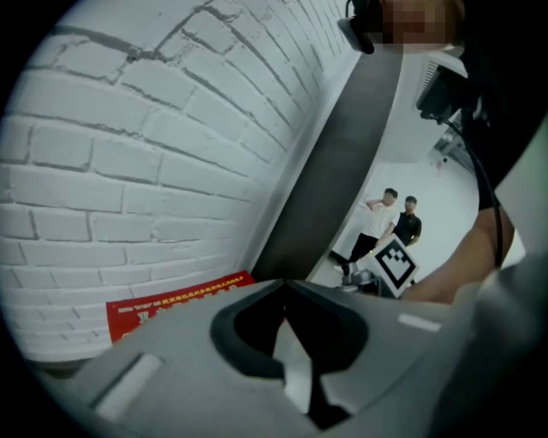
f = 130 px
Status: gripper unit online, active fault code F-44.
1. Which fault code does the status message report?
The status message reports fault code F-44.
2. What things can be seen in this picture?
There is a white brick wall, a red printed item, a dark diagonal strip, a gripper, a black-and-white square tag, a person's arm and two people in the background.
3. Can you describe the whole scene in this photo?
A fisheye view looks past a dark gripper toward a white brick wall, with a red printed item near the wall's lower edge. On the right, two people stand in the background near a black-and-white square tag, and someone's arm is visible closer to the camera. A dark strip runs diagonally between the wall and the room beyond.
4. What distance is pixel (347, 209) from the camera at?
I'd estimate 13.6 inches.
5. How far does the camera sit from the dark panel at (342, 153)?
It's roughly 14.0 inches from the lens.
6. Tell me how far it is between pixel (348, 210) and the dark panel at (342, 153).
Approximately 7.2 inches.
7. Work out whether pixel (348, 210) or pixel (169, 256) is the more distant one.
I'd go with pixel (348, 210).
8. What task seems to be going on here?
Unclear, perhaps handling a hand-held gripper
